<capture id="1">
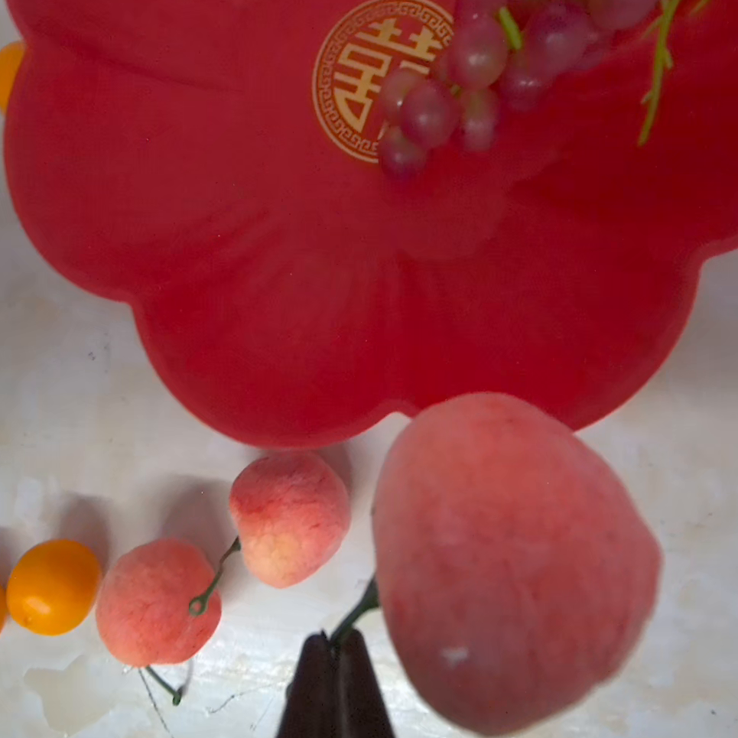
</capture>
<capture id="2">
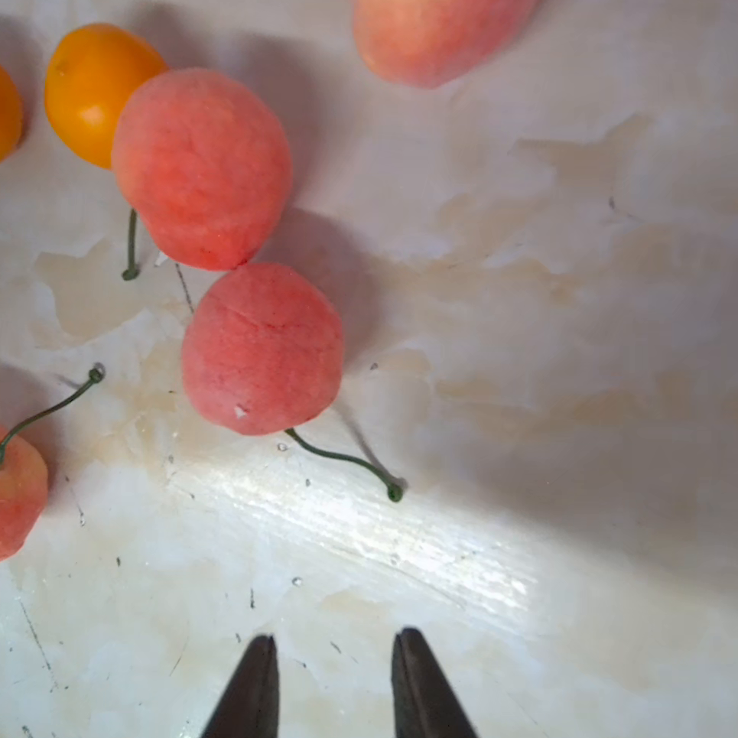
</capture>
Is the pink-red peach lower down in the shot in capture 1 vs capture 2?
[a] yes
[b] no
a
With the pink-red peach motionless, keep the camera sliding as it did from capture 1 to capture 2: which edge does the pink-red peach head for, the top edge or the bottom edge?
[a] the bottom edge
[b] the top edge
b
